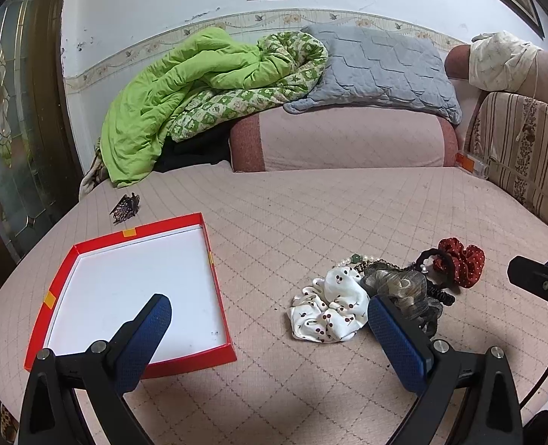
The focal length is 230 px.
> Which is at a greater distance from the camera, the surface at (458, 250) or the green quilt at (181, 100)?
the green quilt at (181, 100)
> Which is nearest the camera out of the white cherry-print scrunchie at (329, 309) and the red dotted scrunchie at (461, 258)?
the white cherry-print scrunchie
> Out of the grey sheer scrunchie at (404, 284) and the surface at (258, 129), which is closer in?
the grey sheer scrunchie at (404, 284)
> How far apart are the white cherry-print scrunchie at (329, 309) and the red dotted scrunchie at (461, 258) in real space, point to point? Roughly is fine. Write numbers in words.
twenty-two centimetres
